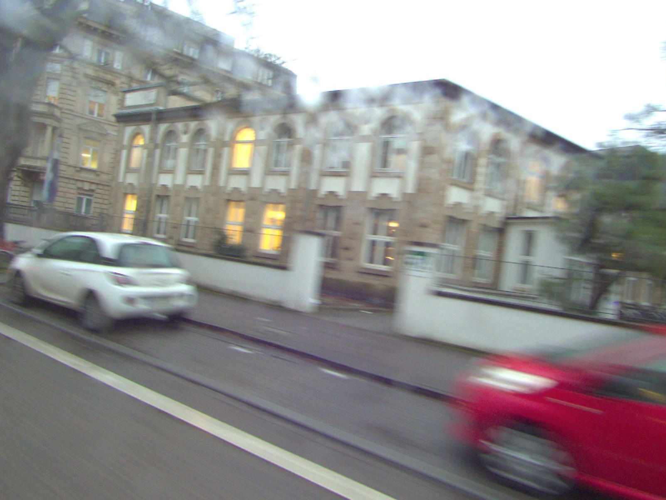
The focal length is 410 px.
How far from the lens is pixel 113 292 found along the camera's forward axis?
20.7ft

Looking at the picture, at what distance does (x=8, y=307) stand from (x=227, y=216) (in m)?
13.4

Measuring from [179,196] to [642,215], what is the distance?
20184 millimetres

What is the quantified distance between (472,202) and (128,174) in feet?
65.3

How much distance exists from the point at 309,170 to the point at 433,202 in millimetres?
5723

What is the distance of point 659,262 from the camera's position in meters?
7.95

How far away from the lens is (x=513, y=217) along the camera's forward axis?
1665 cm

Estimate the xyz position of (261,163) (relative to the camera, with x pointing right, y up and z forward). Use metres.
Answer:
(-3.33, 3.90, 19.38)

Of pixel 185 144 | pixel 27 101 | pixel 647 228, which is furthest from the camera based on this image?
pixel 185 144

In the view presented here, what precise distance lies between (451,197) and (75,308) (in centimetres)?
1269

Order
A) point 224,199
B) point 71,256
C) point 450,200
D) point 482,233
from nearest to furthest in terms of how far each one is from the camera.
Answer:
point 71,256
point 450,200
point 482,233
point 224,199

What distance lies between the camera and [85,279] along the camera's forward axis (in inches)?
258

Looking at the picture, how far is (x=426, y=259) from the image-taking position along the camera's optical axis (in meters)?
8.41

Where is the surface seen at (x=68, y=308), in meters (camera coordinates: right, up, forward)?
(-4.35, -0.94, 6.84)

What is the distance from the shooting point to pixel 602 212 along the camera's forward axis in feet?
34.1

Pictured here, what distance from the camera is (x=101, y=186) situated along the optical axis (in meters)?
33.1

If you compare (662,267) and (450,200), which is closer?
(662,267)

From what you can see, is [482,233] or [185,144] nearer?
[482,233]

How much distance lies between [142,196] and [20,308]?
17.7 metres

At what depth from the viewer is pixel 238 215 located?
20.3 meters

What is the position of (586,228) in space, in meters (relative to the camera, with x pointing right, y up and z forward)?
(6.75, 0.54, 10.80)

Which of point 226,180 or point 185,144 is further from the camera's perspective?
point 185,144

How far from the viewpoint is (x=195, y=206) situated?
71.8 ft
